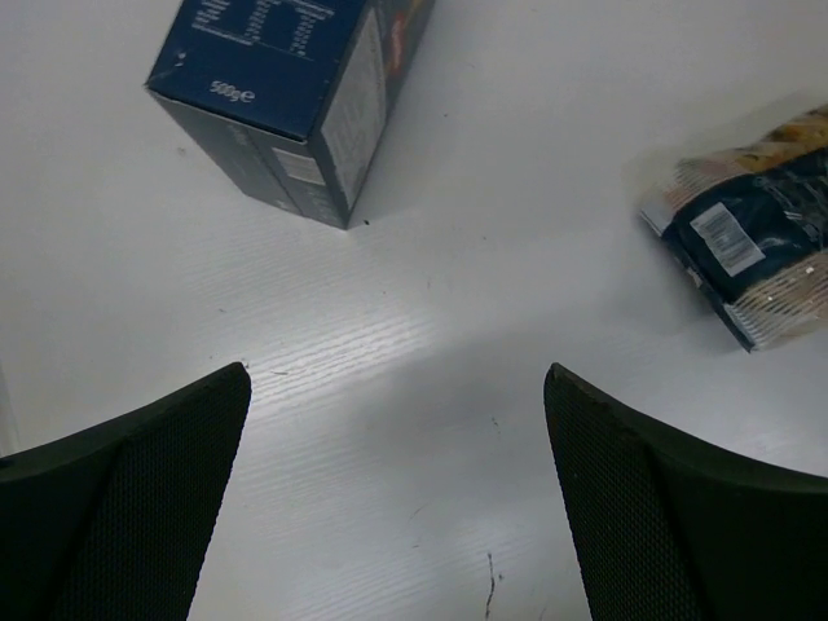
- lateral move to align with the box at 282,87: left: 2.0 in
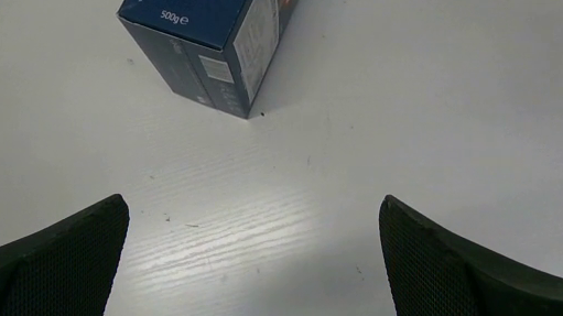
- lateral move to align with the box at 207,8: left: 1.3 in
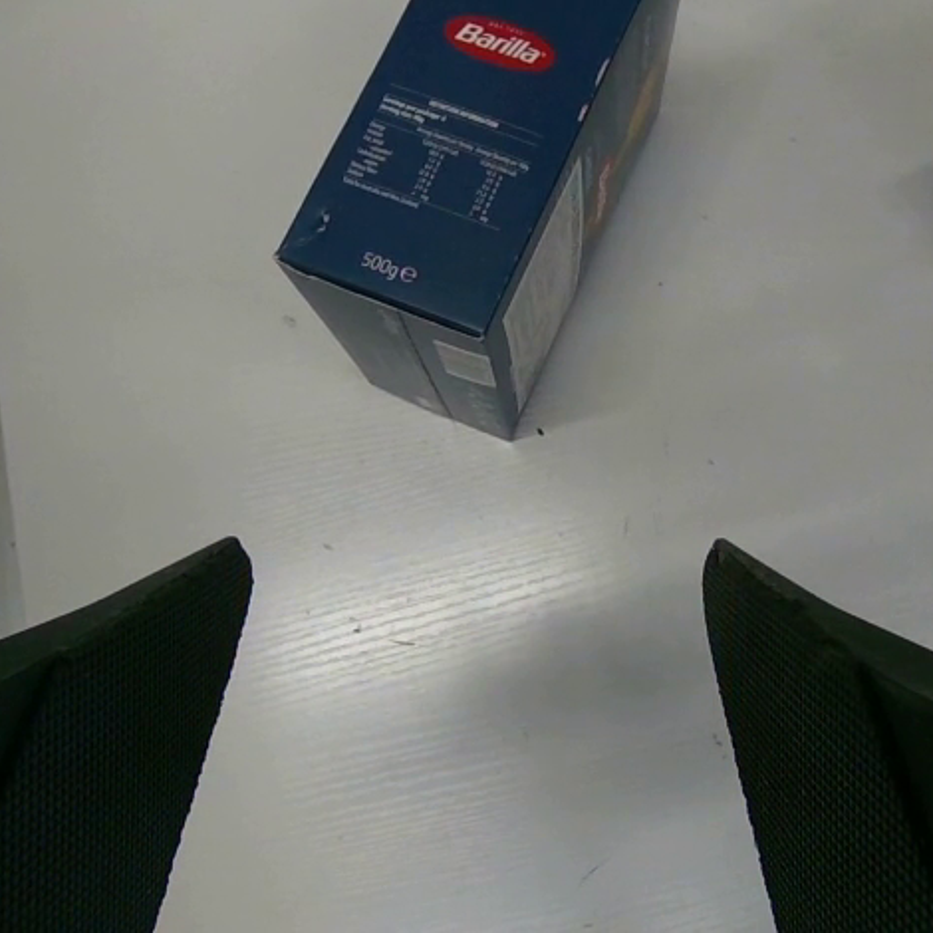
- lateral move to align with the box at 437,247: left: 0.6 in
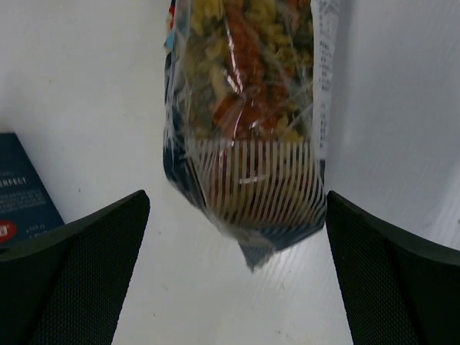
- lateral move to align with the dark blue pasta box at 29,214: left: 7.5 in
